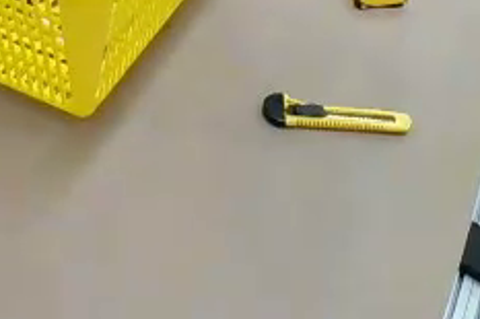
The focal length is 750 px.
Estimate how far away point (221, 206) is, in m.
0.624
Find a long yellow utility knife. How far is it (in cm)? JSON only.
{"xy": [285, 112], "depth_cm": 68.9}
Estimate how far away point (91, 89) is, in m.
0.629
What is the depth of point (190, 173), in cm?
64.5
